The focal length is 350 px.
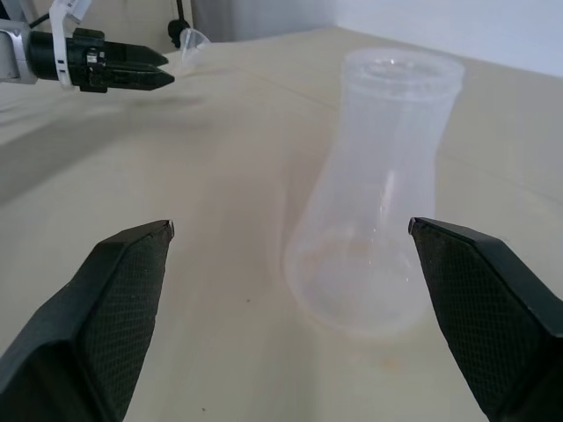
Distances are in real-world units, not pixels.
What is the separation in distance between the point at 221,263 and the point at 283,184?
0.090 meters

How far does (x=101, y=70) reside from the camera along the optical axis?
341mm

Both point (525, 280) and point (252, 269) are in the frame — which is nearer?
point (525, 280)

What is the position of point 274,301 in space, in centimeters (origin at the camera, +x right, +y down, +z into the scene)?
(-0.1, 5.1, 19.5)

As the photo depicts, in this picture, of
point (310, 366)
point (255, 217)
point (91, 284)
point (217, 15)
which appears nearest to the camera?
point (91, 284)

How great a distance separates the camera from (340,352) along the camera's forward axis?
0.171m

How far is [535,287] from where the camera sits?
62 millimetres

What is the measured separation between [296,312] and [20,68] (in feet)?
1.177

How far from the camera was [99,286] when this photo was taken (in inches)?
2.44

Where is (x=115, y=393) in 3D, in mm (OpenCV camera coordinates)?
(-30, 35, 65)

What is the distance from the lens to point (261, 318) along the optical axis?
0.186 m

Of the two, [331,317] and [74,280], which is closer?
[74,280]

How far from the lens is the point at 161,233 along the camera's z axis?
0.307 ft

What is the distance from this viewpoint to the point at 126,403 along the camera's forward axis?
70mm

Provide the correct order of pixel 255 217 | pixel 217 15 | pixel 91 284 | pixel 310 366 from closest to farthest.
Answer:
pixel 91 284 < pixel 310 366 < pixel 255 217 < pixel 217 15

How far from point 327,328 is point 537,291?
0.131 meters

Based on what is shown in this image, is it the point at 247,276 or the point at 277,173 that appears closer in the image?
the point at 247,276

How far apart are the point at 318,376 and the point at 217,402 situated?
0.047 metres

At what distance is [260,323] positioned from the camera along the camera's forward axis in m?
0.184

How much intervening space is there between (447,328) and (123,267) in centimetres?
7.4

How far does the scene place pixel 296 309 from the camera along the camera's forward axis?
0.626ft

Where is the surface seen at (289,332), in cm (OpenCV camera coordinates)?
(0.7, 6.4, 18.0)

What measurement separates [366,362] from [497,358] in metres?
0.112
